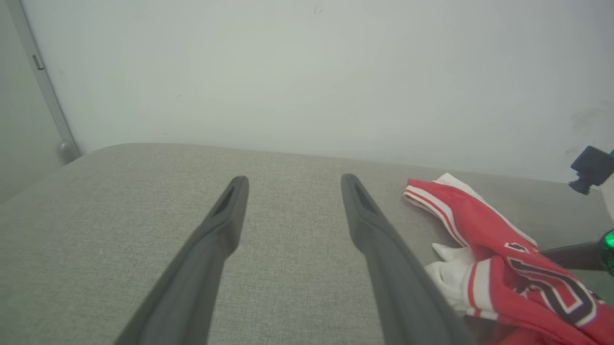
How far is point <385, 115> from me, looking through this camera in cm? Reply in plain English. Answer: Maybe 58.1 cm.
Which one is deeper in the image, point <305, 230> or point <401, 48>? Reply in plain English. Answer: Point <401, 48>.
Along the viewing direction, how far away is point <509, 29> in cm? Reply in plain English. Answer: Approximately 48.3 cm.
